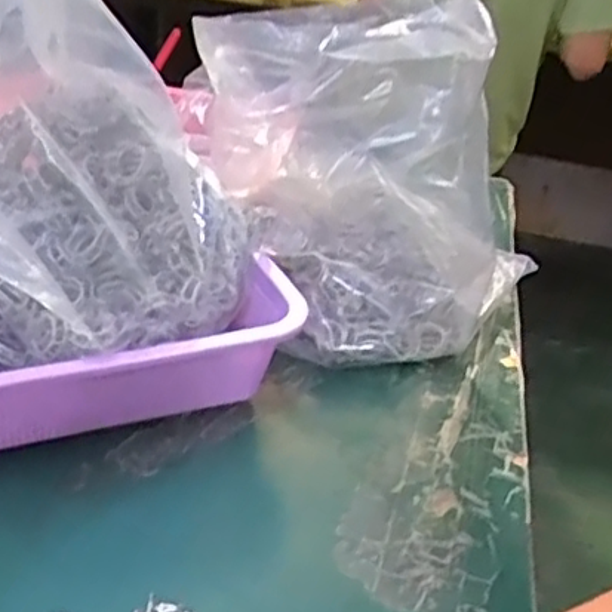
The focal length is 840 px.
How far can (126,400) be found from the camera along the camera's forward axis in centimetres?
48.6

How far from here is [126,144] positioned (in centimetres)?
50.7

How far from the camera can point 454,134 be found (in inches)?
24.00

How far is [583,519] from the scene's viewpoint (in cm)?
151.9

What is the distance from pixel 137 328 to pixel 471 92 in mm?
263

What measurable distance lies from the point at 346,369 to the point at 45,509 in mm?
228

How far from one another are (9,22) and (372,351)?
12.09 inches

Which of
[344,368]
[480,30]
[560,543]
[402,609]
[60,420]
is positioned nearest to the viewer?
[402,609]

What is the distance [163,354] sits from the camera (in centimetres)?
46.5

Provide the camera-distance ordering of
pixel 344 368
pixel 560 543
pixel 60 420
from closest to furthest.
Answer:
1. pixel 60 420
2. pixel 344 368
3. pixel 560 543

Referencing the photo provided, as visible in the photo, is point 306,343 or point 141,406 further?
point 306,343

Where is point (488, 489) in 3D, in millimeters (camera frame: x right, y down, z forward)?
(107, 108, 497)

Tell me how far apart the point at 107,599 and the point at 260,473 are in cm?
12.1

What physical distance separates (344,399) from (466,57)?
22.9cm

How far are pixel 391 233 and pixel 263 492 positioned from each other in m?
0.271

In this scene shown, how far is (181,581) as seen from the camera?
40.8 centimetres

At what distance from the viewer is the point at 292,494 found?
0.474 metres

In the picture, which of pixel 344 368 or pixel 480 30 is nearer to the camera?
pixel 480 30

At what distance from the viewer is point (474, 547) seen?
0.459 m

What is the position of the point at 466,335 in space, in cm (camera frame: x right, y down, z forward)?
(11.7, 2.2, 62.5)

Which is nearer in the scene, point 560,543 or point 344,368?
point 344,368

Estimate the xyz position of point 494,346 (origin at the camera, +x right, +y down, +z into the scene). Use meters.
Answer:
(0.140, 0.030, 0.636)

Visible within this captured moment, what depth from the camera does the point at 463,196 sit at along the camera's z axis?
604mm
